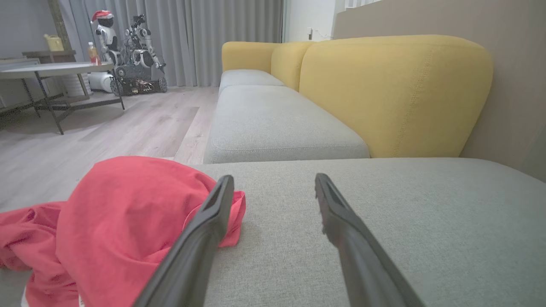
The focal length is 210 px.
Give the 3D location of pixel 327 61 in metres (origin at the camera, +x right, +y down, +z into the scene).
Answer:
(0.293, -0.545, 1.114)

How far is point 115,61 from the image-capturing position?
2.796m

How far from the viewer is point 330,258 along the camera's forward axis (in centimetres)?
25.5

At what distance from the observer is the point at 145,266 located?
19.1 centimetres

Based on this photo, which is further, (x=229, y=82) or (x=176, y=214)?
(x=229, y=82)

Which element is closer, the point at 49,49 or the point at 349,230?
the point at 349,230

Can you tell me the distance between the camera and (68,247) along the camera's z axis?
186mm

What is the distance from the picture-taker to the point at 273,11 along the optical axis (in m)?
3.156

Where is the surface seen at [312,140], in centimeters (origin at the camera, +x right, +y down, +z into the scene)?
(12.8, -7.5, 68.4)

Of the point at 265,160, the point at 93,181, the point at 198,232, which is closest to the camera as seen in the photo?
the point at 198,232

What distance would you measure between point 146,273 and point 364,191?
0.343 meters

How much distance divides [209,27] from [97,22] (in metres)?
1.467

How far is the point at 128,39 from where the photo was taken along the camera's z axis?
8.897ft

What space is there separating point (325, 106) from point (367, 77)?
360 mm

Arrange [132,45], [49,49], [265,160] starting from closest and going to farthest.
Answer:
[265,160], [49,49], [132,45]

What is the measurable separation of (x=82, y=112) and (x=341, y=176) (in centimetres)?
261.2

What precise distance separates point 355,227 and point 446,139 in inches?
31.96

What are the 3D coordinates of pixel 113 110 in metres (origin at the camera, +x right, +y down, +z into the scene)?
(-1.620, -0.535, 2.070)

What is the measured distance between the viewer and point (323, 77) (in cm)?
116.8

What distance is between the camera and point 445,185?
1.340 feet

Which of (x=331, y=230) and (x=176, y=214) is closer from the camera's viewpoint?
(x=331, y=230)

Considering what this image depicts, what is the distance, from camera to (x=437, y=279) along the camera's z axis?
9.24 inches

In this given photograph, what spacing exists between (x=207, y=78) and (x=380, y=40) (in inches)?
125.75
